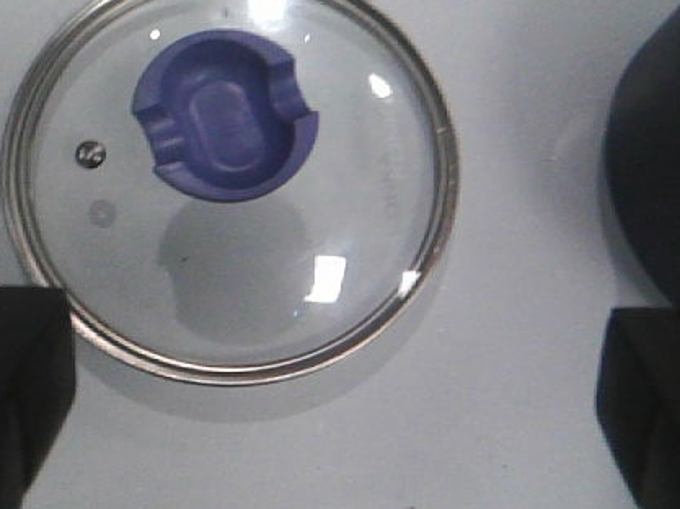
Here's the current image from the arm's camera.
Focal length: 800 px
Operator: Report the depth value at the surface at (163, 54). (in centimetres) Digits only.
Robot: 26.0
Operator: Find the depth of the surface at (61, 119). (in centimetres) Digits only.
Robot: 31.3
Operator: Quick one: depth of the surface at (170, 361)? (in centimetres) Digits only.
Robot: 29.0
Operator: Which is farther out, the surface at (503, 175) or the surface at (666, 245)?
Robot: surface at (503, 175)
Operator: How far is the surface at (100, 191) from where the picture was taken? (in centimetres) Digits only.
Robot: 30.8
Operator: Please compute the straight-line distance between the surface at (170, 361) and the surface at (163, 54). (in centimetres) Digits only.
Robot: 10.8
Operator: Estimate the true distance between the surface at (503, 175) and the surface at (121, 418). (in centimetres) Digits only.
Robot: 17.0
